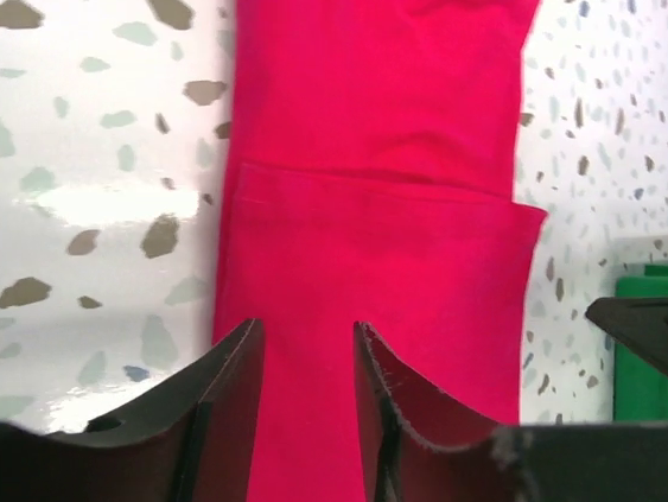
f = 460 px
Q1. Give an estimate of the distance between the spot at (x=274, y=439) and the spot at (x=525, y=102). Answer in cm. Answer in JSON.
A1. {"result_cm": 30.2}

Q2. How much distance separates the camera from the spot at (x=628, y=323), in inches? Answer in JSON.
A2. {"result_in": 9.7}

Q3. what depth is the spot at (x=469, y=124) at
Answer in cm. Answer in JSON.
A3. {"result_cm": 31.4}

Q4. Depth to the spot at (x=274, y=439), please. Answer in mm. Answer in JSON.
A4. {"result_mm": 240}

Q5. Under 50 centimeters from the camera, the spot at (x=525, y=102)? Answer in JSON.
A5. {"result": true}

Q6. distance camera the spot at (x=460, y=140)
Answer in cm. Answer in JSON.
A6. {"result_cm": 31.1}

